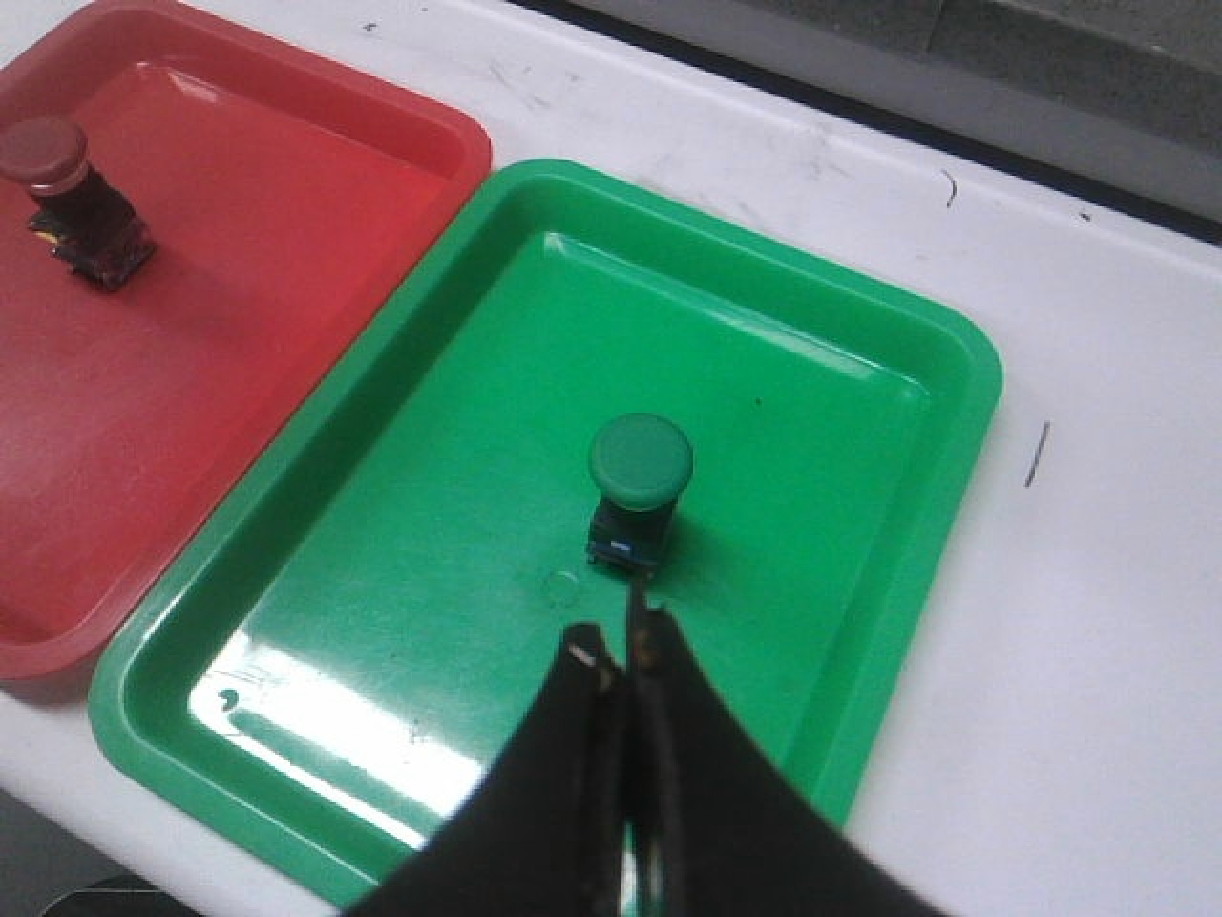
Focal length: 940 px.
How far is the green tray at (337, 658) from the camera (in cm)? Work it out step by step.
Actual size ≈ 25.6 cm
Edge pixels: (262, 458), (887, 700)
Size in the image = sqrt((887 - 262)^2 + (700 - 458)^2) = 670 px
Distance = focal length * actual size / size in the image = 940 * 25.6 / 670 = 35.9 cm
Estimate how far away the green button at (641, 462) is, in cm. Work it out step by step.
Actual size ≈ 3.6 cm
Edge pixels: (590, 462), (692, 462)
Size in the image = 692 - 590 = 102 px
Distance = focal length * actual size / size in the image = 940 * 3.6 / 102 = 33.2 cm
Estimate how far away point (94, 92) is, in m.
0.521
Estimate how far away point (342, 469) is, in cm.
40.2
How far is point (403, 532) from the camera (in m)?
0.395
